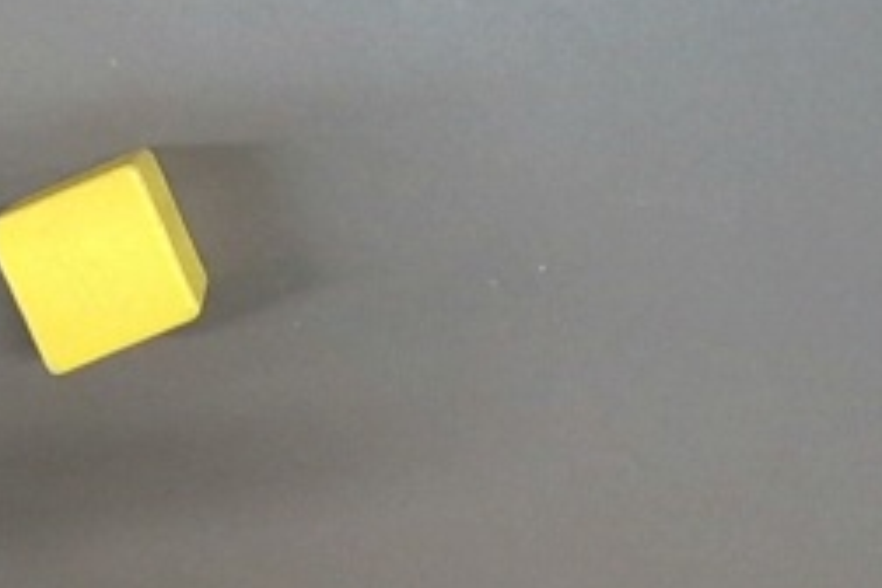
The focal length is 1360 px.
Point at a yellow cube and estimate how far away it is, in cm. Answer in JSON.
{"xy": [99, 264], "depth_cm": 40.5}
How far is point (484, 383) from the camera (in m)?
0.452
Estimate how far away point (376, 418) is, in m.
0.456
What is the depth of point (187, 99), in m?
0.431
